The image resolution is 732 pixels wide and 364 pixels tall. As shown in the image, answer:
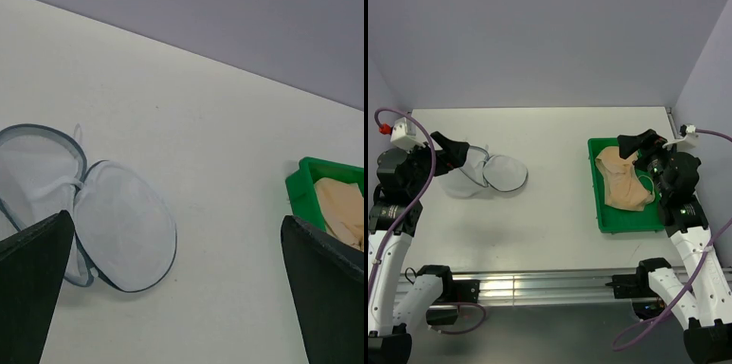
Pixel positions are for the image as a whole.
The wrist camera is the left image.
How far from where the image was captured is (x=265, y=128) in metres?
0.708

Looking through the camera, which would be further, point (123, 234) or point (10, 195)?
point (123, 234)

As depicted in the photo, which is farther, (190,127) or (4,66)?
(190,127)

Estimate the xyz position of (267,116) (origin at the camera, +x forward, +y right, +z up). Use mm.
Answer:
(728, 170, 130)

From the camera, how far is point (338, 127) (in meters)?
0.839

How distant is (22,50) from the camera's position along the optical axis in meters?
0.514

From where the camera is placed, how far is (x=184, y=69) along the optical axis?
66.2cm

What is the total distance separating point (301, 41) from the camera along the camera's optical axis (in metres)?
0.689

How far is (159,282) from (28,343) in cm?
37.4

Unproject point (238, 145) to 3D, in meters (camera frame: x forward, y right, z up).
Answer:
(0.652, 0.100, 0.064)

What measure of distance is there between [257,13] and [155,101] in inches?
9.15

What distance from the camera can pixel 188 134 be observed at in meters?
0.605

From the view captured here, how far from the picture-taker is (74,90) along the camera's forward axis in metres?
0.530

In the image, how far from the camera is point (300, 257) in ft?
0.411

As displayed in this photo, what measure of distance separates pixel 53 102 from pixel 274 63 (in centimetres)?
45.0

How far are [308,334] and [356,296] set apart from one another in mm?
41

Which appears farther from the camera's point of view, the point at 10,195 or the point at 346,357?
the point at 10,195
